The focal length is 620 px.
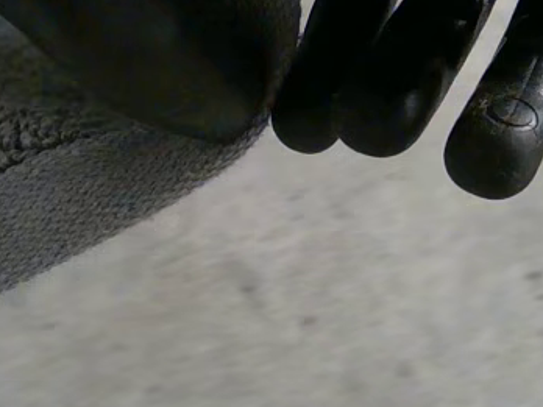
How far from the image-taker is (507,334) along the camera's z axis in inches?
24.98

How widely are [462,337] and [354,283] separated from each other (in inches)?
5.04

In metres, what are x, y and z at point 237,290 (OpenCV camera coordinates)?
(-0.030, 0.081, 0.573)

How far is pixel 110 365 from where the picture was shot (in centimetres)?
52.9

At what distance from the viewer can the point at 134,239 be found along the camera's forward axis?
1.841 feet

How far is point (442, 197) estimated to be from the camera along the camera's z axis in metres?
0.654

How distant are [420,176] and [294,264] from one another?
0.173 m

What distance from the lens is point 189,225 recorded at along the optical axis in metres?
0.577

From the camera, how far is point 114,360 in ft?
1.742

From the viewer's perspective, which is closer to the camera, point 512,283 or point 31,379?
point 31,379

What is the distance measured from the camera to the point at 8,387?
0.505 metres

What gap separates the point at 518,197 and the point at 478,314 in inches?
5.76

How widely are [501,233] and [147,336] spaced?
1.274 feet

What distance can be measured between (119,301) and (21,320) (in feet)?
0.263

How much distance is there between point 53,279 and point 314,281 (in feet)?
0.773

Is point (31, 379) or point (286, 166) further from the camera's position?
point (286, 166)

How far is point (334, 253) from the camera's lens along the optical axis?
23.91 inches

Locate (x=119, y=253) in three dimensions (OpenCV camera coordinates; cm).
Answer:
(-13.5, 4.4, 55.4)

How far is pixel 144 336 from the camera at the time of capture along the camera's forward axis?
1.780 feet

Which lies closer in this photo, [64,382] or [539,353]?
[64,382]

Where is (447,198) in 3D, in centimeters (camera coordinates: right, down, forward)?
(19.0, -0.5, 65.6)
